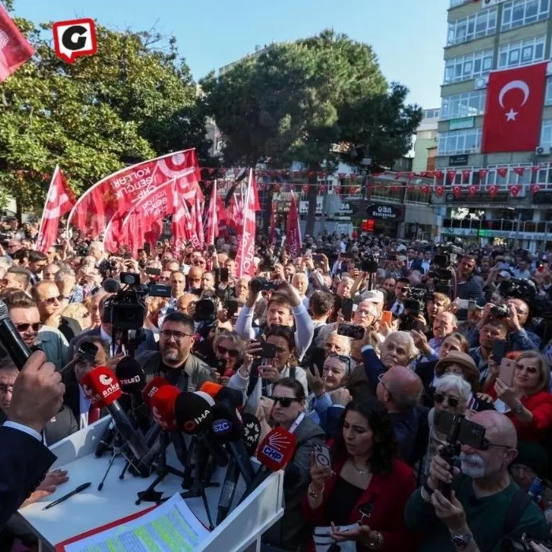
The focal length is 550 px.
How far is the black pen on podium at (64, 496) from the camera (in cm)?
228.7
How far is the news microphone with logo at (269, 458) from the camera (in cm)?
225.8
